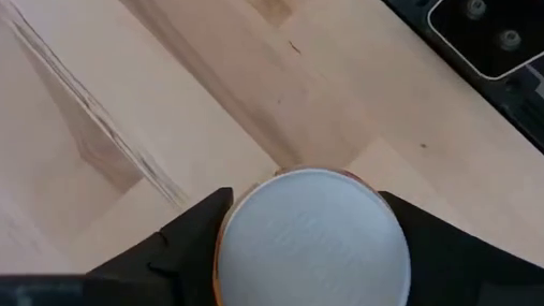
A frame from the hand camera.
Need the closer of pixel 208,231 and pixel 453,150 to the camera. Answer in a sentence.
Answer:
That's pixel 208,231.
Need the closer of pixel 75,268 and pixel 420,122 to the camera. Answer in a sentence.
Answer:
That's pixel 75,268.
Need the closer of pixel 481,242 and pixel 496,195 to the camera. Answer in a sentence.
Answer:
That's pixel 481,242.
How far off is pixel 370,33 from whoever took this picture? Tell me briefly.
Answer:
Roughly 168 mm from the viewpoint.
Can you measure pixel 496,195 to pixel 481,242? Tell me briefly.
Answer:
Around 104 mm, point to point.
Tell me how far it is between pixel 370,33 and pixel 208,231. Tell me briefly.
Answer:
Approximately 132 mm.
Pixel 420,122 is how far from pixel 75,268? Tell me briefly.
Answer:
Just about 161 mm.
